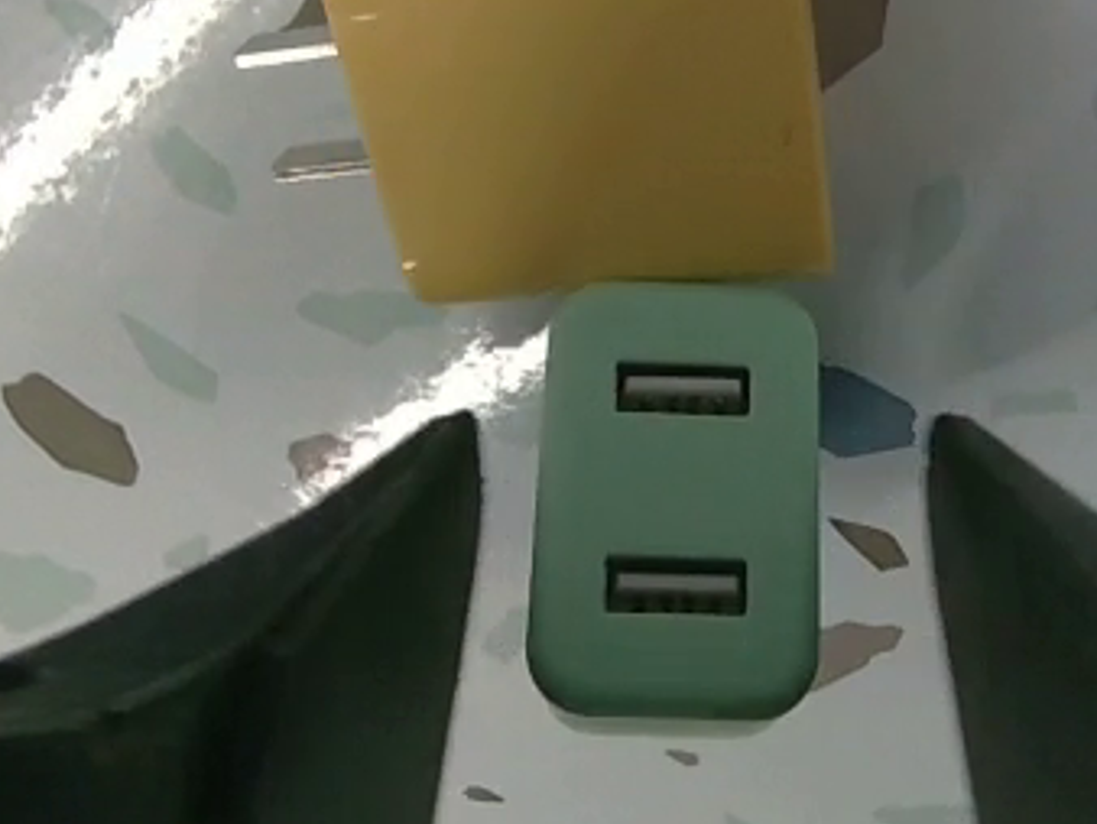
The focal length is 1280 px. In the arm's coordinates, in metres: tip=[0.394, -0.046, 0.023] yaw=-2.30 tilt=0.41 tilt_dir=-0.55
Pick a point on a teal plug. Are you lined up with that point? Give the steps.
Teal plug: pixel (676, 462)
Where the gripper would land: (702, 449)
Gap right in the image: about 0.000 m
Gap up in the image: about 0.018 m
Image right, in the arm's axes = (cos(yaw), sin(yaw)) = (cos(-2.30), sin(-2.30)) = (-0.666, -0.746)
Image up, in the arm's axes = (-sin(yaw), cos(yaw)) = (0.746, -0.666)
Move = gap right * image right + gap up * image up = 0.000 * (-0.666, -0.746) + 0.018 * (0.746, -0.666) = (0.013, -0.012) m
Goal = tip + move = (0.394, -0.046) + (0.013, -0.012) = (0.407, -0.058) m
Distance to move = sqrt(0.013^2 + (-0.012)^2) = 0.018 m
Lined up (within 0.02 m)? 0.018 < 0.02, so yes
